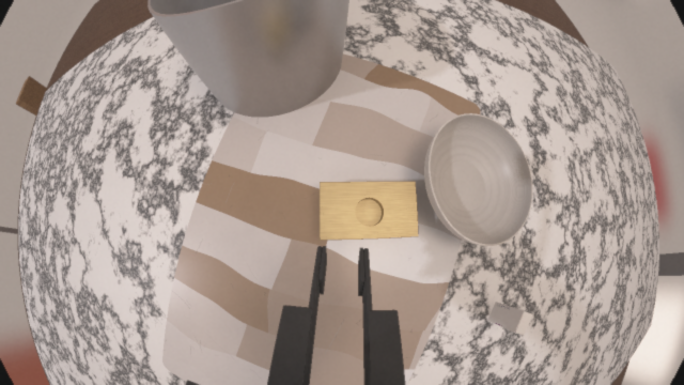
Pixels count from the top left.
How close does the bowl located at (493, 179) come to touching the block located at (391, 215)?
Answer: ~9 millimetres
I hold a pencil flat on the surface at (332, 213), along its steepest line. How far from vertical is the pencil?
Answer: ~90 deg
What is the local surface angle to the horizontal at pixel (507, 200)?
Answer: ~44 deg
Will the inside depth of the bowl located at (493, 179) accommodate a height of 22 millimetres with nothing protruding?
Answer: Yes
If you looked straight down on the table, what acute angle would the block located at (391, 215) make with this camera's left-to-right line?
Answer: ~1 deg
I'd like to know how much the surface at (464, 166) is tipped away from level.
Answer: ~2 deg
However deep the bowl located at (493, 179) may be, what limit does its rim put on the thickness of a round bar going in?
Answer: ~123 millimetres
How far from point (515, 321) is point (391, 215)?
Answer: ~172 millimetres
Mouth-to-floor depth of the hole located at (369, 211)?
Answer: ~9 millimetres
